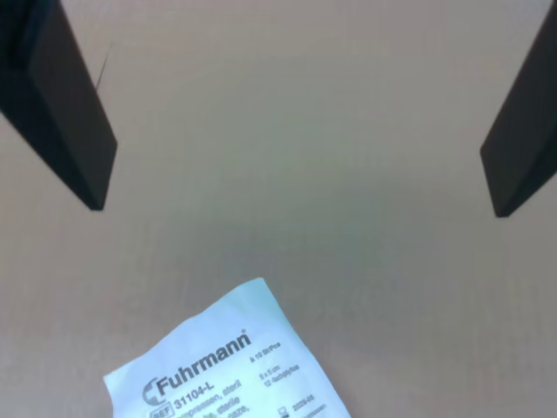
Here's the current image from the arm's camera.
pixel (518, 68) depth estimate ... 12.5 in
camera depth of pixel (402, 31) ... 13.1 in
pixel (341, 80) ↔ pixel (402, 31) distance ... 2.2 in
